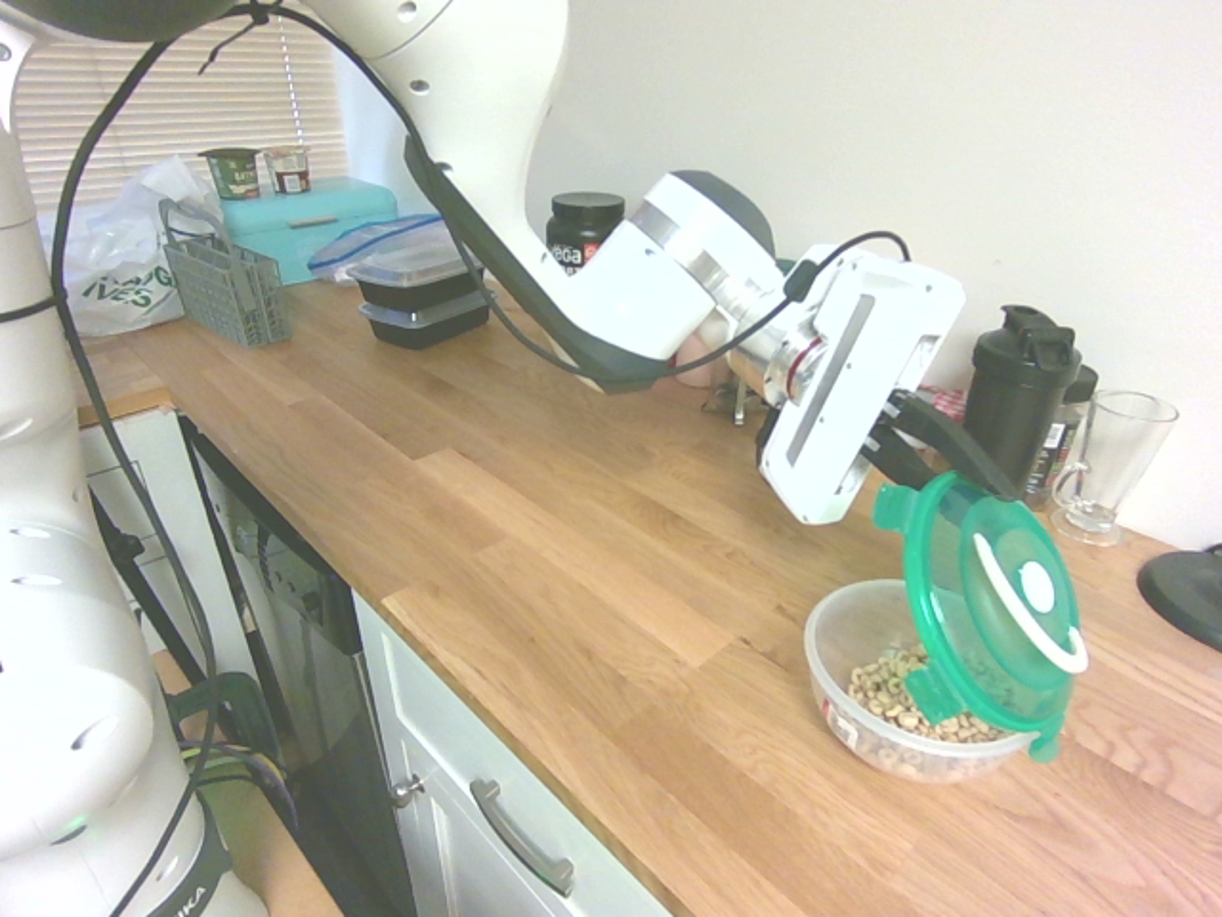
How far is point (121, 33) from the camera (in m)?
0.25
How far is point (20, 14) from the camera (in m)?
0.27
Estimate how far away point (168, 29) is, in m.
0.25
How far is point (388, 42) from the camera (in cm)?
35.6
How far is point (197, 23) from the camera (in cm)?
26.0
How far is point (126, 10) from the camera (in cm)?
23.8
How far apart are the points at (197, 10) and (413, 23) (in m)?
0.12
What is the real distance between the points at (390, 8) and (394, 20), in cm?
0.5
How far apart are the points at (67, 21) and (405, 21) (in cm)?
14.2
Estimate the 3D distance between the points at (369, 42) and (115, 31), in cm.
13.4
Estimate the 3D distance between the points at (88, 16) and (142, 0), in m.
0.02
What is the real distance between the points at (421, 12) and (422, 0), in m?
0.005
